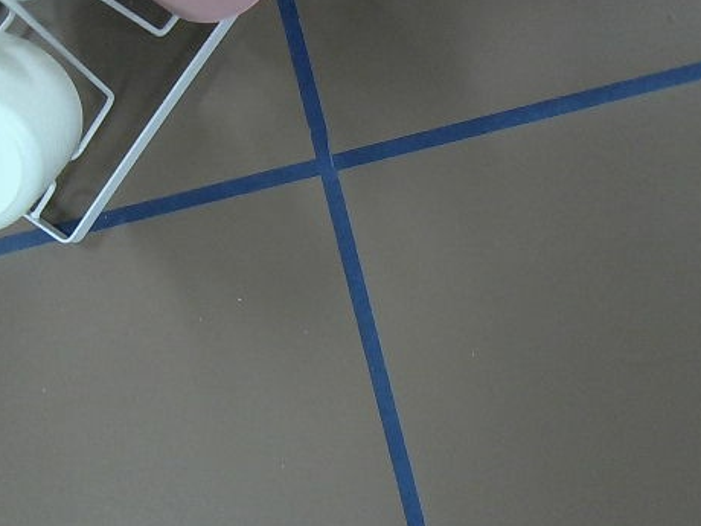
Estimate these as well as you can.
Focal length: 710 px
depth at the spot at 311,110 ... 15.7 in
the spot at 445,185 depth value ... 15.7 in
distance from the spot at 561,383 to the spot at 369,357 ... 4.2 in
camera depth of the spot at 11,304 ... 16.0 in
